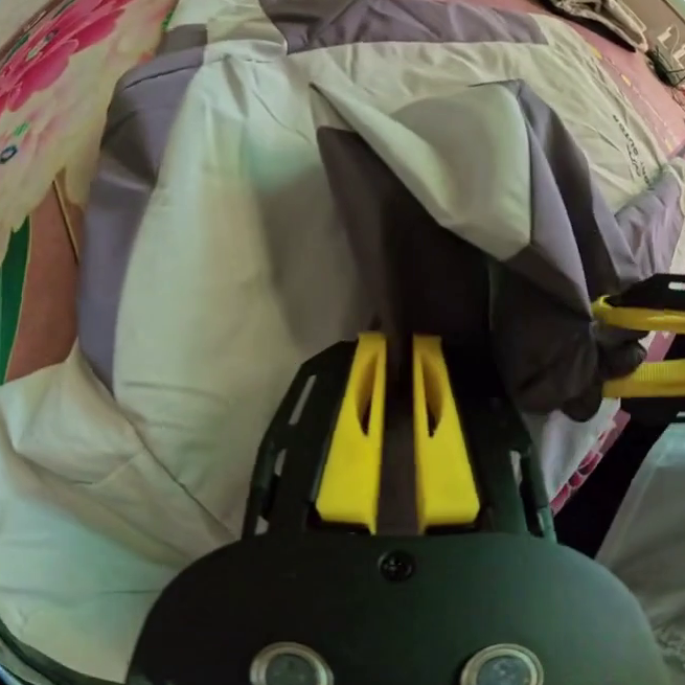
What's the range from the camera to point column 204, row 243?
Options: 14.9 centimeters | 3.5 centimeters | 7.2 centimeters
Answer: 14.9 centimeters
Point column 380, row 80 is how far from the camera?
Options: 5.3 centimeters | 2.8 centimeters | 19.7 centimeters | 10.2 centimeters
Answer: 19.7 centimeters
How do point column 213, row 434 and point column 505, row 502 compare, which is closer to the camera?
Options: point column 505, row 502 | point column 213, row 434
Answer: point column 505, row 502
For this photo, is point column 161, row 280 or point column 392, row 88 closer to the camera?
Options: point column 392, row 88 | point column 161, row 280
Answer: point column 161, row 280
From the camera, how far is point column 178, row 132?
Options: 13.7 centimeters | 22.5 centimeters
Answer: 13.7 centimeters
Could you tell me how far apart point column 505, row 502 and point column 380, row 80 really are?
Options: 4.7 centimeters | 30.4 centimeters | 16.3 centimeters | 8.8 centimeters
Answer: 30.4 centimeters
